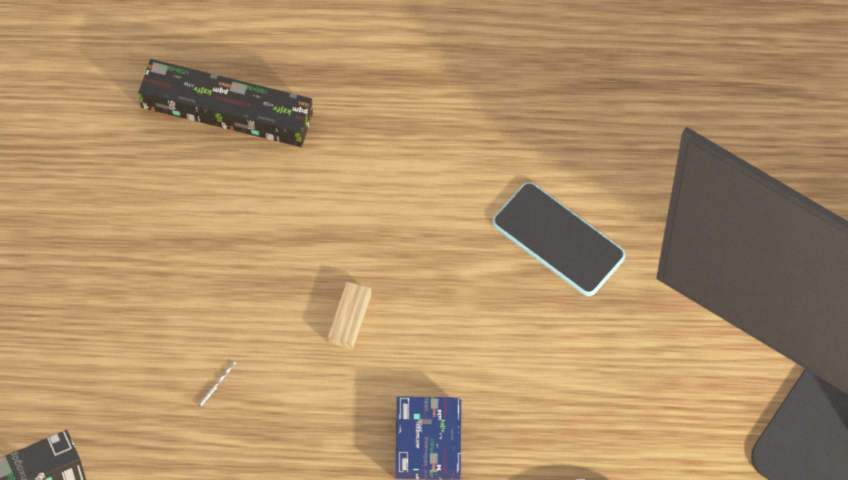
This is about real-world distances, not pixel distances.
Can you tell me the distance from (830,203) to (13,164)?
92.4 cm

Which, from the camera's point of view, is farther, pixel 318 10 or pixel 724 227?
pixel 318 10

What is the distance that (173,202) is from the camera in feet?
11.089

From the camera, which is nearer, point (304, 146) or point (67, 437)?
point (67, 437)

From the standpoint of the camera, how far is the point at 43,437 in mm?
3262

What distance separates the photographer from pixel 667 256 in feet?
10.293

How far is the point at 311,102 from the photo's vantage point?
339.6 centimetres

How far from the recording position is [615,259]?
3.343m

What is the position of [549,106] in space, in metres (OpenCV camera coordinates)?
(0.143, -0.153, 3.432)

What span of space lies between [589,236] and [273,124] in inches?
14.83

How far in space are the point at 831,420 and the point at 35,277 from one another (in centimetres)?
89.2

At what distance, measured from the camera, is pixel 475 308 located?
3.326m

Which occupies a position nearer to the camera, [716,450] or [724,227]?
[724,227]

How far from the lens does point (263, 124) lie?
338.1cm

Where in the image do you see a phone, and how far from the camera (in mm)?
(558, 239), 3353 mm

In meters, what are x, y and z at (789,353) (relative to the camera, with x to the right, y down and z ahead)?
(0.383, 0.119, 3.150)

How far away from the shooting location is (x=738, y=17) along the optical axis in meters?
3.480

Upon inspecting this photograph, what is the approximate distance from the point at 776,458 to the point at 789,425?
4.1 centimetres
